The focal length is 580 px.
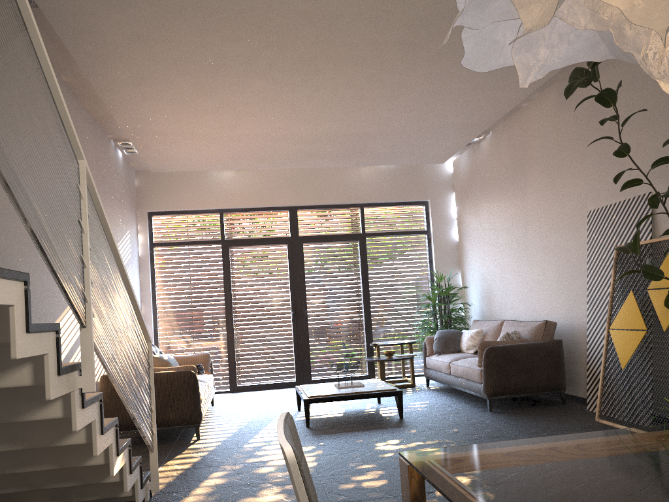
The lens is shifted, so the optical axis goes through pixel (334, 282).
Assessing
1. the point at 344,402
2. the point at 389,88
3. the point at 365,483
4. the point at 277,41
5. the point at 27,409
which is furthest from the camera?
the point at 344,402

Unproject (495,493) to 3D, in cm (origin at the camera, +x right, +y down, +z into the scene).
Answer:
(38, 49, 135)

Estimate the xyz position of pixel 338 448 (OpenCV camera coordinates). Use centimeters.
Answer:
(4, 141, 492)

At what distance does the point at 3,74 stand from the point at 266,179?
7608 millimetres

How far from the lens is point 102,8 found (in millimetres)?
4120

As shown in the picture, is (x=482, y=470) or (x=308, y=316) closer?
(x=482, y=470)

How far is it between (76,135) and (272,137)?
5.13m

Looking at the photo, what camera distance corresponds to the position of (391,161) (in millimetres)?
8982

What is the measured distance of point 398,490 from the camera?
3685 mm

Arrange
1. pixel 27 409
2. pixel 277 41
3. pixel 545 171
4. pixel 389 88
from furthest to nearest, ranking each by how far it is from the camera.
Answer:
pixel 545 171, pixel 389 88, pixel 277 41, pixel 27 409

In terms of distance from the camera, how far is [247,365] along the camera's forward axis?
9.21 m

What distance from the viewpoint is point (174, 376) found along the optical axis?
18.4 feet

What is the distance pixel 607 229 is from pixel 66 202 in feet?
16.4

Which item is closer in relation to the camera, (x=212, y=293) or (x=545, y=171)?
(x=545, y=171)

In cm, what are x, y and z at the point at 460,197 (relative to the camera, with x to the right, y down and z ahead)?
(206, -139, 946)

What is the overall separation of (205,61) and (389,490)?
3.84 metres

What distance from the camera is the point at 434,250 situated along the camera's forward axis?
958 centimetres

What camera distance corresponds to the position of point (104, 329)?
2717mm

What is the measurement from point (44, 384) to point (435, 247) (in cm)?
802

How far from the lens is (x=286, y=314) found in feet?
30.7

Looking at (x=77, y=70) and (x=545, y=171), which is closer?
(x=77, y=70)

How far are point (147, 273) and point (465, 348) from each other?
192 inches

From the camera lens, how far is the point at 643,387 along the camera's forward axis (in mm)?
4777
